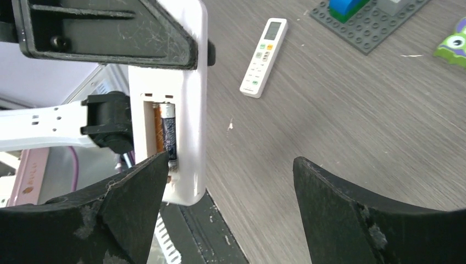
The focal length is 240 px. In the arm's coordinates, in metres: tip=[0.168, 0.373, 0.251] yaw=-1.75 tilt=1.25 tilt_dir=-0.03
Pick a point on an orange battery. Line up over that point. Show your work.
Orange battery: pixel (158, 128)
Going straight down, the gripper lands at: (296, 192)
Offset right in the picture ~ -0.042 m
Offset up in the picture ~ 0.021 m
Picture right, in the arm's axes = (cos(yaw), sin(yaw)) = (cos(-1.75), sin(-1.75)) = (-0.178, -0.984)
Picture up, in the arm's axes = (-sin(yaw), cos(yaw)) = (0.984, -0.178)
Move = offset right * picture right + offset up * picture up = -0.042 * (-0.178, -0.984) + 0.021 * (0.984, -0.178) = (0.028, 0.038) m
Goal = tip + move = (0.168, 0.373) + (0.028, 0.038) = (0.196, 0.411) m
Distance to move = sqrt(0.028**2 + 0.038**2) = 0.047 m
Already lined up (within 0.02 m)? 0.047 >= 0.02, so no
